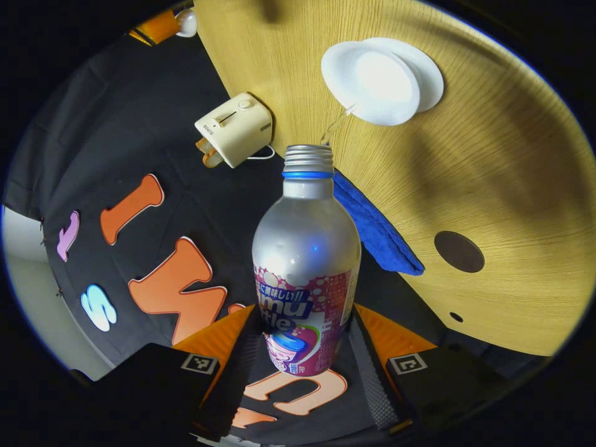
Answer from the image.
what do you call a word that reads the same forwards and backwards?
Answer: a palindrome
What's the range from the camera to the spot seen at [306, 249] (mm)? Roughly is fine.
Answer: 87
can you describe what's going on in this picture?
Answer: a gripper with orange and black fingers is holding a silver bottle with a colorful label, seen through a round fisheye view. behind it there's a light wooden surface with white dishes, a cream toaster and a blue cloth. off to the side, big orange letters and a few smaller colored ones sit on a black cloth.
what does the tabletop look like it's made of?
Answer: it looks like light wood with a visible grain.
